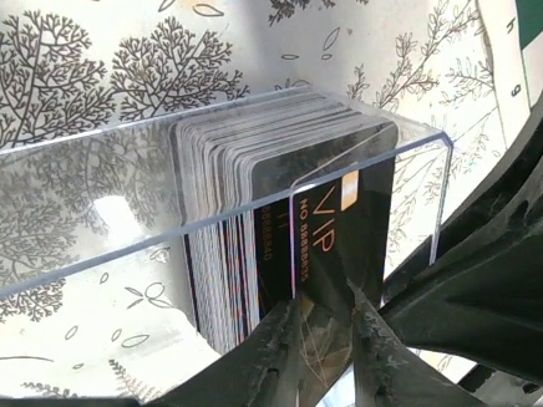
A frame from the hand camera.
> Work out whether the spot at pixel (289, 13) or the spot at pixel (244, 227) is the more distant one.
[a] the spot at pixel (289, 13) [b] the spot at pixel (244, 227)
a
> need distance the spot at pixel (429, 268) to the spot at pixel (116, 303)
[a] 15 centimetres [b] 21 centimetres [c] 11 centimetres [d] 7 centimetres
c
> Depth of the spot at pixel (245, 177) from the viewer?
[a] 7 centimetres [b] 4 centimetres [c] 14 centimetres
c
